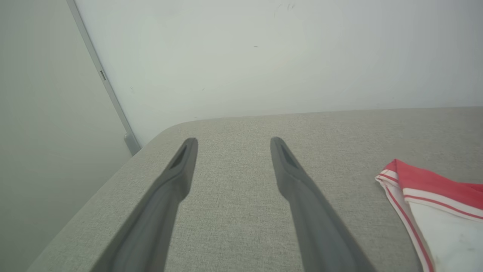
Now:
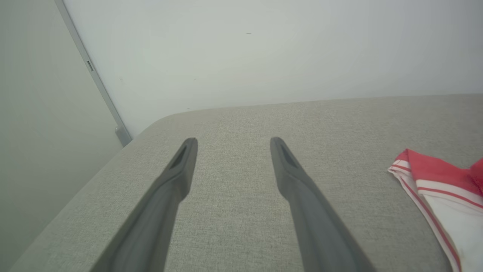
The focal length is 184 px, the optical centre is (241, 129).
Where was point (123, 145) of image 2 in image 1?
[132, 153]
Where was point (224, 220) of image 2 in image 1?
[234, 226]
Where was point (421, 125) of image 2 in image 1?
[424, 137]
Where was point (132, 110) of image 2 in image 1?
[141, 117]
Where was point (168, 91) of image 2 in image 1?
[177, 100]
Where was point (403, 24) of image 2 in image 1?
[406, 38]
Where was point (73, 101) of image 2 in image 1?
[85, 109]
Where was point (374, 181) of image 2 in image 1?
[379, 192]
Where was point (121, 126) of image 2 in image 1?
[130, 133]
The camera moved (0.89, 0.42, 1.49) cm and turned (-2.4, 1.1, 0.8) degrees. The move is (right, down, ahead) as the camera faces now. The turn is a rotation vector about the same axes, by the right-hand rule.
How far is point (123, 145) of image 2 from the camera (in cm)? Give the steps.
Match in image 1: (132, 153)
Lens distortion: small
Corrected for the turn = (132, 153) rotated by (2.4, -1.1, -0.8) degrees = (128, 147)
Parallax in x = 128 − 123 = 5 px, too small to triangulate
Estimated depth ≈ 85.0 cm
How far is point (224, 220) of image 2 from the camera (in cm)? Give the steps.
Match in image 1: (234, 226)
Lens distortion: small
Corrected for the turn = (234, 226) rotated by (2.4, -1.1, -0.8) degrees = (232, 217)
Parallax in x = 232 − 224 = 8 px, too small to triangulate
Estimated depth ≈ 21.2 cm
